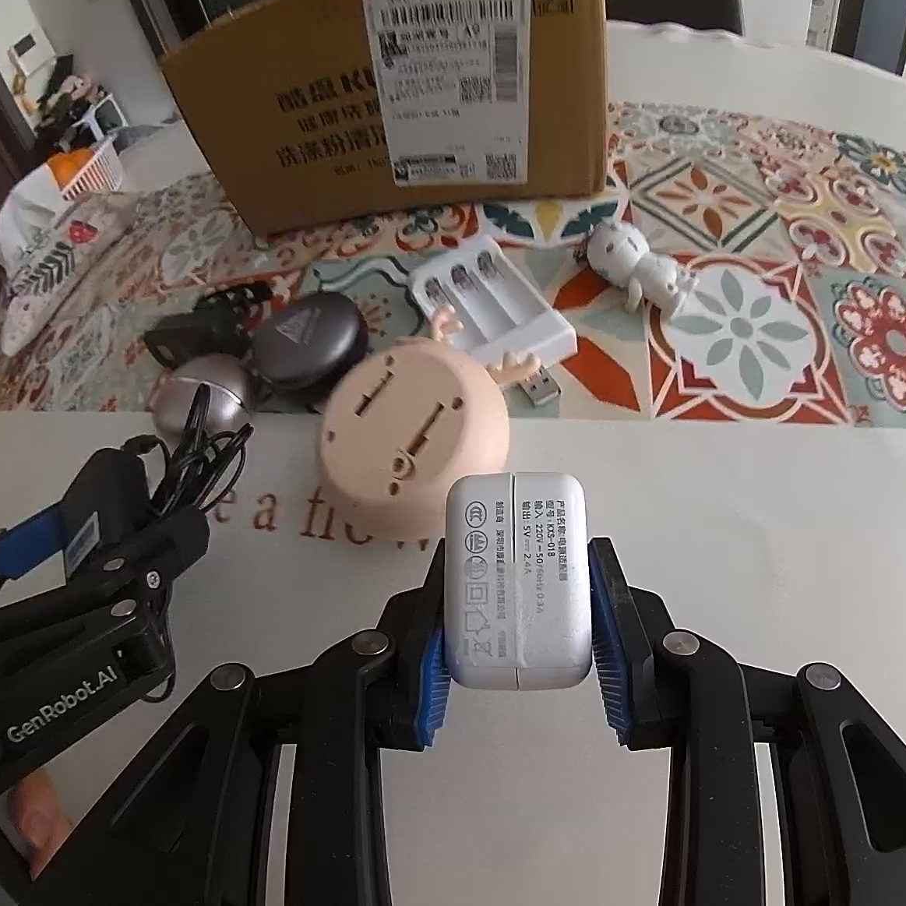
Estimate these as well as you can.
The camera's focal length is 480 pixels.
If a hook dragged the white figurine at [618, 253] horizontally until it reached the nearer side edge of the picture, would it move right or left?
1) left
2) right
2)
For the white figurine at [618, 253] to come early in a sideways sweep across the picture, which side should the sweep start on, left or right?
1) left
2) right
2)
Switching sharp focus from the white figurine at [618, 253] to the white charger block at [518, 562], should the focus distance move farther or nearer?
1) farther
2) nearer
2)
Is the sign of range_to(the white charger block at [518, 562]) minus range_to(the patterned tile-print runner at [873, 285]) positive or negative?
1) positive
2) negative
2)
